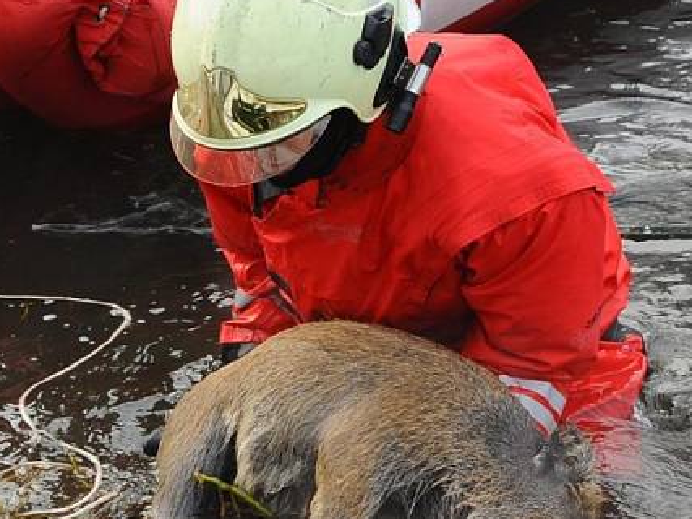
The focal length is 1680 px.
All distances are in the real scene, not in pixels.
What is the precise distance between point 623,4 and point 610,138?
1659 mm

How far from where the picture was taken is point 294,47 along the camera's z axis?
360 cm

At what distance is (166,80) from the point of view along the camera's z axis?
5681mm

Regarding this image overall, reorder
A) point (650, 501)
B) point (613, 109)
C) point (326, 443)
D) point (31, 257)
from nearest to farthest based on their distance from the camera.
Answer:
point (326, 443) < point (650, 501) < point (31, 257) < point (613, 109)

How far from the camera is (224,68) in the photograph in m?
3.59

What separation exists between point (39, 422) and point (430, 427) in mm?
1537

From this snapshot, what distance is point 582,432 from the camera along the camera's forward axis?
14.0ft

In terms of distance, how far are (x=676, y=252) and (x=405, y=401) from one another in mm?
2437

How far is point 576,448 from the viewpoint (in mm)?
4050

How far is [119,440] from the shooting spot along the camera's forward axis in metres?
4.65

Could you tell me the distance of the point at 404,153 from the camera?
4004mm

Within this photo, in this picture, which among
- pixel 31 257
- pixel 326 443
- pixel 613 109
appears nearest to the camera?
pixel 326 443

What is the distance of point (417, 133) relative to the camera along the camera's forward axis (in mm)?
4020

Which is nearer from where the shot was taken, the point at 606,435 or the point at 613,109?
the point at 606,435

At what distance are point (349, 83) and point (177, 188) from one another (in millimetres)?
2659

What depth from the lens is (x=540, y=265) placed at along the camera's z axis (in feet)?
13.0

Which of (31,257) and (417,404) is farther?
(31,257)

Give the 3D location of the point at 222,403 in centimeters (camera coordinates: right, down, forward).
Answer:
(-29, 33, 389)

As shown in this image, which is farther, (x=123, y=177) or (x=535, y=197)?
(x=123, y=177)

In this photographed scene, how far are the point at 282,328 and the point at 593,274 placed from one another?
3.14ft

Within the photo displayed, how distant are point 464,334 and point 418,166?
1.82 ft

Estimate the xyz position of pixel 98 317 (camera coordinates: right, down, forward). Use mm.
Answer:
(-805, 186, 5422)

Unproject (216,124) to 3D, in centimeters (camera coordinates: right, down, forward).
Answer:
(-28, -29, 367)
